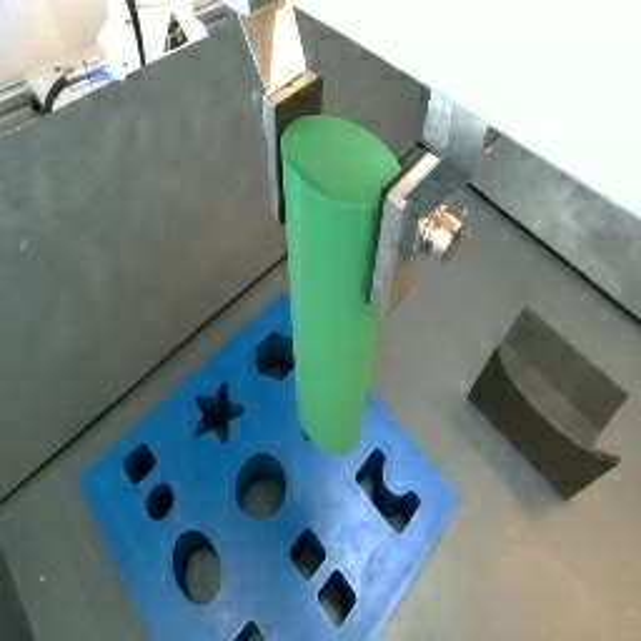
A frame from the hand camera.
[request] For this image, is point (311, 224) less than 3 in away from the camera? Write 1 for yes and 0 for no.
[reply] 0
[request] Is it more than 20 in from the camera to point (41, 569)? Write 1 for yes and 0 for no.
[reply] 0
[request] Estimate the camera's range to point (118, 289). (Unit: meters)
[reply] Point (118, 289) sits about 0.398 m away.
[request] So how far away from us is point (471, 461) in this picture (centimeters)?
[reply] 40.0 cm, roughly.
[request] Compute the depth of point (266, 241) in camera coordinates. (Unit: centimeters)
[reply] It's 49.1 cm away.
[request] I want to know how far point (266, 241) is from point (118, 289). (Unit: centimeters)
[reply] Close to 17.6 cm.
